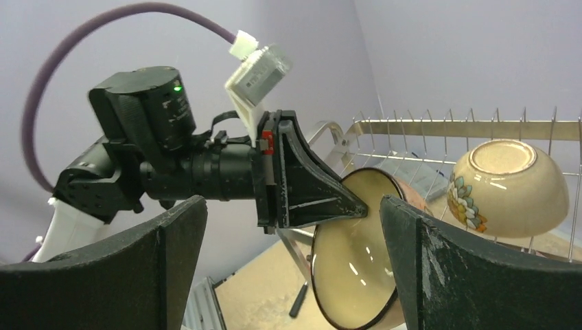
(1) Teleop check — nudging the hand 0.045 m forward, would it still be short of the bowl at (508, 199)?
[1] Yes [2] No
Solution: 1
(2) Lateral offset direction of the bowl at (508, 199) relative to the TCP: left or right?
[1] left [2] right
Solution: 2
